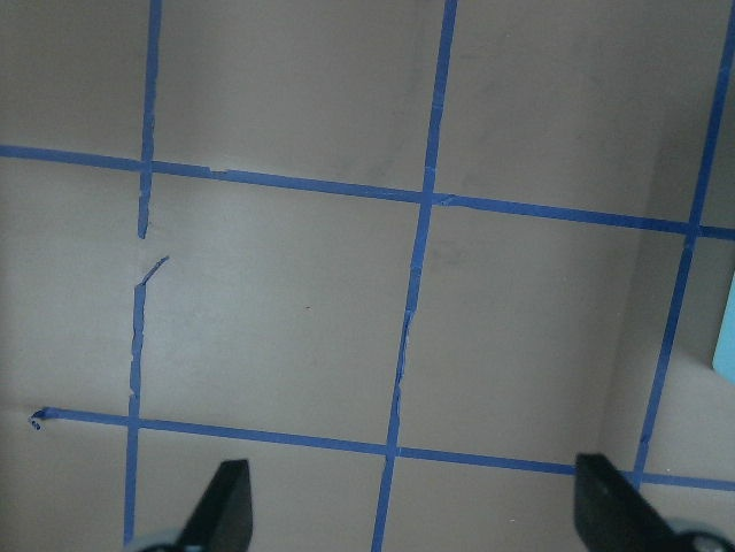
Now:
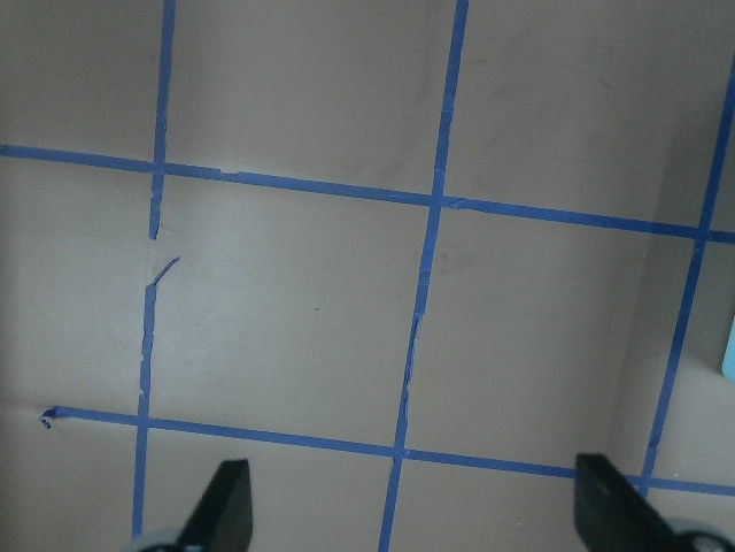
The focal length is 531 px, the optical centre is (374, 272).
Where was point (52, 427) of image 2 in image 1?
[41, 428]
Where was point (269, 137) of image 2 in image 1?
[258, 135]
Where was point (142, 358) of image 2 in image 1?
[132, 358]
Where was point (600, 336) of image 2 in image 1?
[591, 332]
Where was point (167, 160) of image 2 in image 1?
[155, 158]
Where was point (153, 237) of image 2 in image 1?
[141, 236]
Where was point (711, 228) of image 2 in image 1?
[701, 223]
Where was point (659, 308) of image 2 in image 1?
[650, 304]
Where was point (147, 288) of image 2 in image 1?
[136, 287]
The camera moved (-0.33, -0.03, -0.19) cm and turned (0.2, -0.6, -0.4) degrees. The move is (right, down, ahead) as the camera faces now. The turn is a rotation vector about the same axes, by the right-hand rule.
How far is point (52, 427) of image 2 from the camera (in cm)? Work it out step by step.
Same point in image 1: (41, 428)
Lens distortion: small
Corrected for the turn = (41, 428) rotated by (-0.2, 0.6, 0.4) degrees = (47, 427)
Disparity in x = 47 - 52 = -5 px, too small to triangulate
Depth by eye: about 51.3 cm
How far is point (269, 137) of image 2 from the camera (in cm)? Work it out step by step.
Same point in image 1: (258, 135)
Lens distortion: small
Corrected for the turn = (258, 135) rotated by (-0.2, 0.6, 0.4) degrees = (265, 136)
Disparity in x = 265 - 269 = -4 px, too small to triangulate
Depth by eye: about 46.4 cm
